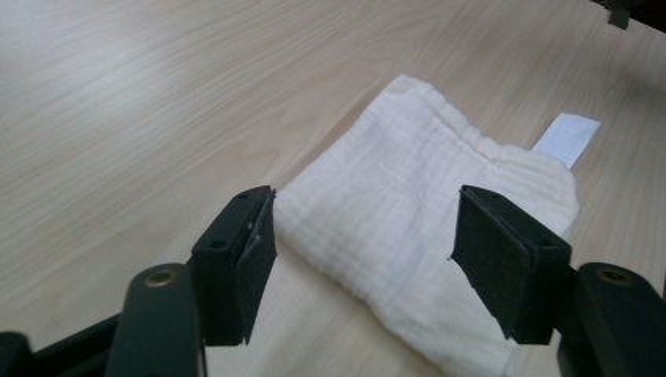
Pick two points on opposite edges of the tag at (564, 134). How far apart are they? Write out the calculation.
Physical size: about 3.0 cm
Edge pixels: (550, 125), (584, 147)
Apparent size = sqrt((584 - 550)^2 + (147 - 125)^2) = 40 px
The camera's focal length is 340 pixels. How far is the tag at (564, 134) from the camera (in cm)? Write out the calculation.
Distance = focal length * physical size / apparent size = 340 * 3.0 / 40 = 25.5 cm
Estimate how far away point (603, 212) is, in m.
0.231
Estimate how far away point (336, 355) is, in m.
0.161
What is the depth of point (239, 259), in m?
0.072
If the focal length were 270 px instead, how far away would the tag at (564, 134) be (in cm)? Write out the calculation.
Distance = focal length * physical size / apparent size = 270 * 3.0 / 40 = 20.2 cm
